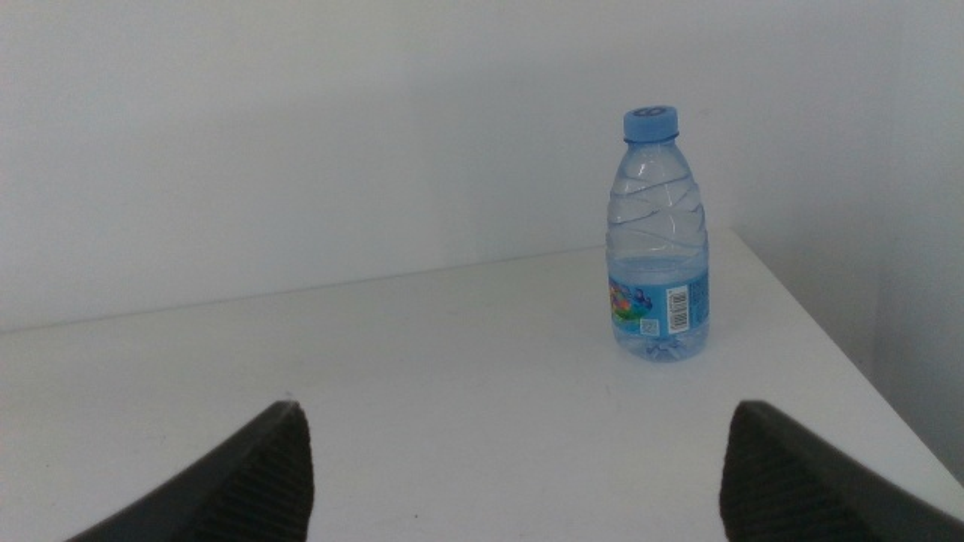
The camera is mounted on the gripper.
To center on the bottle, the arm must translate right.
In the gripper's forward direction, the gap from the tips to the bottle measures 11.7 in.
